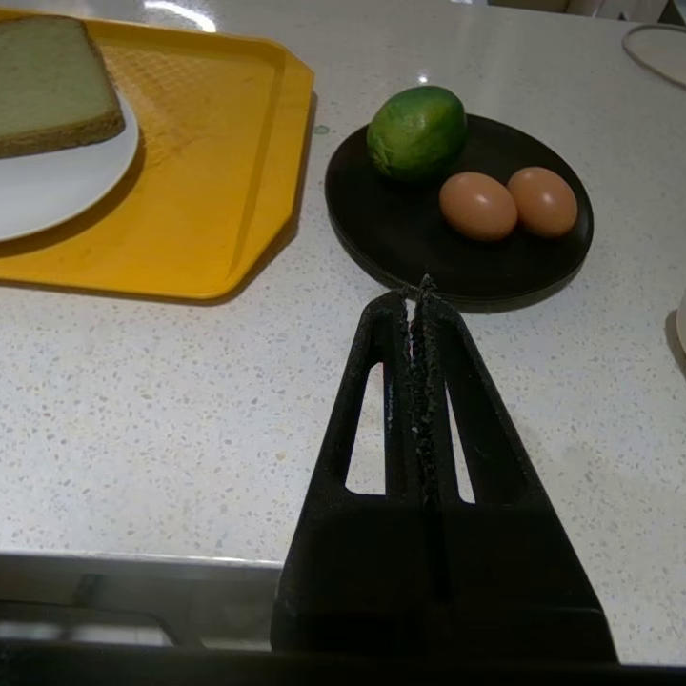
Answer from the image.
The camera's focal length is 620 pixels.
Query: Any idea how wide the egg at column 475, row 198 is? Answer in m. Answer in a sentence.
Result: The width of the egg at column 475, row 198 is 0.058 metres.
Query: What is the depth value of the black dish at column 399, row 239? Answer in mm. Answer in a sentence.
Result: The estimated depth of the black dish at column 399, row 239 from the camera is 444 millimetres.
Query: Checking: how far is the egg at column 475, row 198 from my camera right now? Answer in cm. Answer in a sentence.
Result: The estimated depth of the egg at column 475, row 198 from the camera is 42.7 centimetres.
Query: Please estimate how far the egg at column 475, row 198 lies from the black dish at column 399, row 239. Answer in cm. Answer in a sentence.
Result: The vector from the egg at column 475, row 198 to the black dish at column 399, row 239 has a length of 6.0 centimetres.
